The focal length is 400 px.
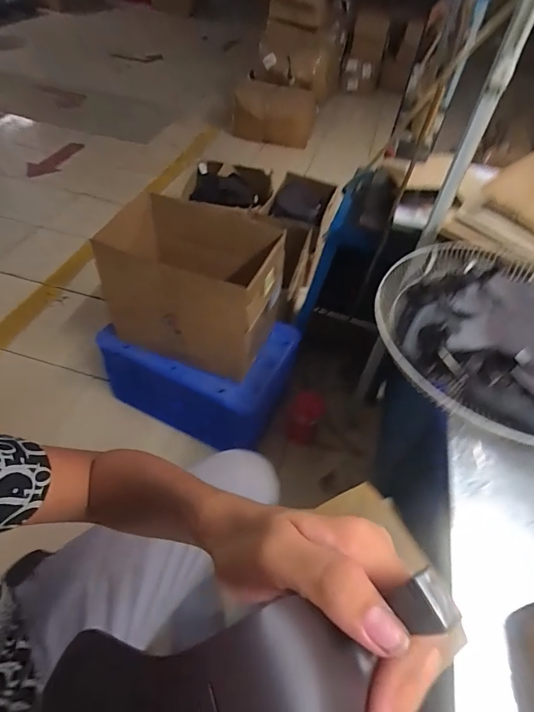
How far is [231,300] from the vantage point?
1.001 metres

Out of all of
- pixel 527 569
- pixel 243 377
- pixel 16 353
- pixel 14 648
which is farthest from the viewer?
pixel 16 353

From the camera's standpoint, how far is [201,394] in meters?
1.237

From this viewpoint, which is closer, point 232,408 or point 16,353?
point 232,408

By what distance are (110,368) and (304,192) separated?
128.8cm

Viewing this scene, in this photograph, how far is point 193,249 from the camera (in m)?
1.295

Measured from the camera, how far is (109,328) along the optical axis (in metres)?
1.301

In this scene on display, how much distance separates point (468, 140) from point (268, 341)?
0.760m

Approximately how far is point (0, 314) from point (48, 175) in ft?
3.207

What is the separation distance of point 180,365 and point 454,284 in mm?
845

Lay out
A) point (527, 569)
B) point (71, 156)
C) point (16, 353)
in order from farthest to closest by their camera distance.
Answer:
point (71, 156) → point (16, 353) → point (527, 569)

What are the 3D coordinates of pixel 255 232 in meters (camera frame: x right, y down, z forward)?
(-0.035, -0.386, 1.260)

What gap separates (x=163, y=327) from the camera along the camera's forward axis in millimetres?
1173

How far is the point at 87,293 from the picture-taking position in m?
1.815

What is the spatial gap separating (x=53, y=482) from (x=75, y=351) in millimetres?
1360

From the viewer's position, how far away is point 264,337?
1306 mm

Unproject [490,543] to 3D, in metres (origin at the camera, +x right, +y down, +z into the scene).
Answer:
(0.280, 0.235, 0.507)

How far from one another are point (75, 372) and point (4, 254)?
750 mm

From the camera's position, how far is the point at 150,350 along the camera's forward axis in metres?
1.264

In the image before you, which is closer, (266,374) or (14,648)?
(14,648)

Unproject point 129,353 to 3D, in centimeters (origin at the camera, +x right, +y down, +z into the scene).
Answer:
(-43.5, -0.9, 127.7)

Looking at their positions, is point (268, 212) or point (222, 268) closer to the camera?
point (222, 268)

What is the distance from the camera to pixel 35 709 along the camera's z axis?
1.227 ft
